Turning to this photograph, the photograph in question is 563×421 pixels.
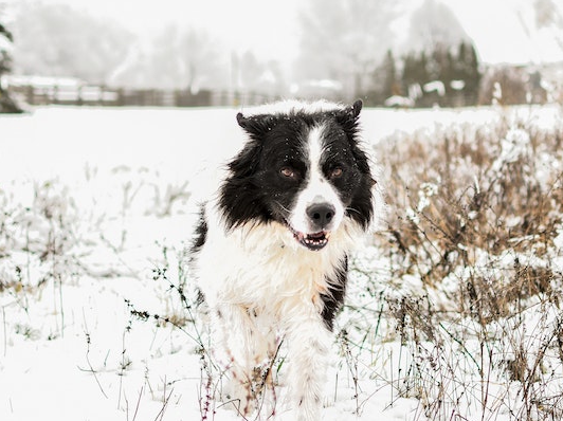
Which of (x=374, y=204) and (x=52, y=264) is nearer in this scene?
(x=374, y=204)

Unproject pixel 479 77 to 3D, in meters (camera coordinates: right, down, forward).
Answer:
(14.15, -9.48, 43.62)

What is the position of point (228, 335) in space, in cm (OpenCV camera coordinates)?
(-29, 69, 339)

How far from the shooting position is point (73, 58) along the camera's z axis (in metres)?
71.0

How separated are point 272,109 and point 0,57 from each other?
23989 millimetres

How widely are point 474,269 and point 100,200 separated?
5934 millimetres

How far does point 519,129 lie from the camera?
5.71 metres

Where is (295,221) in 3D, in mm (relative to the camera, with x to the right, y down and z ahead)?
(70, 53, 2981)

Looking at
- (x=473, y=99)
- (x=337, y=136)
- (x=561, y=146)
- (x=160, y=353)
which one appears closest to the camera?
(x=337, y=136)

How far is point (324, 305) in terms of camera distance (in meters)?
3.15

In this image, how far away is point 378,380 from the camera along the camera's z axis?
361 cm

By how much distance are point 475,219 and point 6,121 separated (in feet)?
63.4

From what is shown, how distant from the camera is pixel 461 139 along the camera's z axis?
8753 mm

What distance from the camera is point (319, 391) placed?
9.52 ft

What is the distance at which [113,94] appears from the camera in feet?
135

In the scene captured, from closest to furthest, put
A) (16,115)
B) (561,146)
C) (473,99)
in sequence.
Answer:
(561,146)
(16,115)
(473,99)

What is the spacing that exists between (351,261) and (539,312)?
144cm

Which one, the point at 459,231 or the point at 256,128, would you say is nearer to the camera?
the point at 256,128

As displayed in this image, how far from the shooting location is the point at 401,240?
5.23 metres

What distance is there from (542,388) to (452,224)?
7.40ft

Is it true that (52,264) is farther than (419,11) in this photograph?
No

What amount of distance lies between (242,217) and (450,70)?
4460 centimetres

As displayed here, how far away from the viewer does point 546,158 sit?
18.4ft
